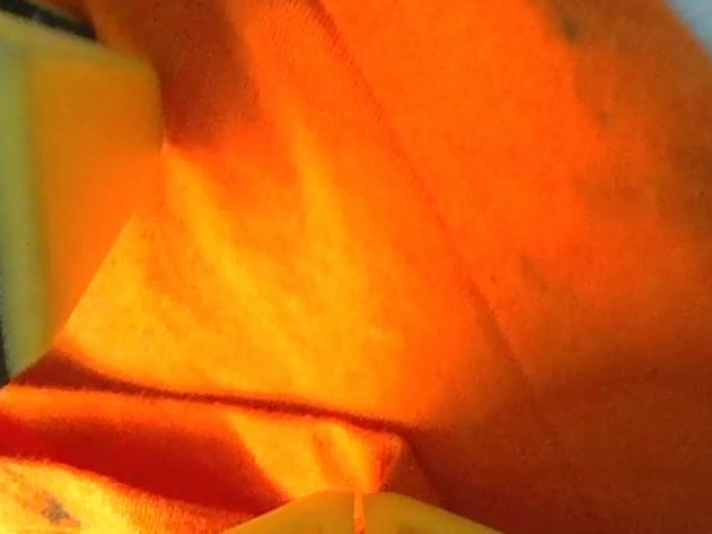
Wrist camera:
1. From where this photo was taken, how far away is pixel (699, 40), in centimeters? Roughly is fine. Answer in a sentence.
From the viewpoint of this photo, pixel (699, 40) is 8 centimeters away.
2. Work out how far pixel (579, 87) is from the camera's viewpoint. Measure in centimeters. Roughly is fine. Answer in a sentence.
In this image, the depth of pixel (579, 87) is roughly 8 centimeters.
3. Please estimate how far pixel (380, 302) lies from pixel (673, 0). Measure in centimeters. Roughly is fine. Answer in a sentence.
Measured in 3D, the distance from pixel (380, 302) to pixel (673, 0) is 5 centimeters.
